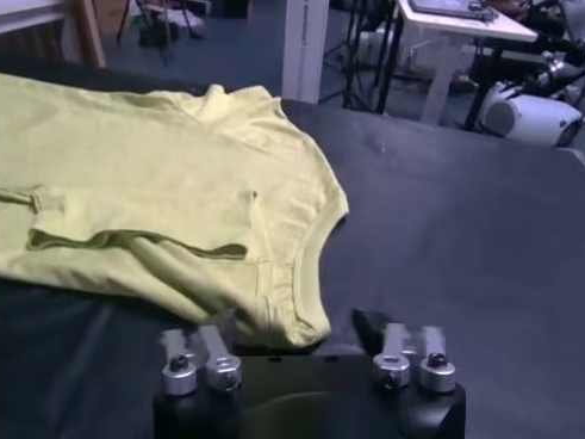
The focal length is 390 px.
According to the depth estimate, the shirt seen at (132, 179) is 38 centimetres from the camera.
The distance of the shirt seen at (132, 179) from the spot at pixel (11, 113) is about 23 centimetres.
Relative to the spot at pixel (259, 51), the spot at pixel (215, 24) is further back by 64 centimetres.
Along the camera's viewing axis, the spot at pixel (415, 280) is 31 centimetres out.
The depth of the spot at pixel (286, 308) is 27 centimetres.
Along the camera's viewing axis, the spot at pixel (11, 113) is 46 centimetres out.
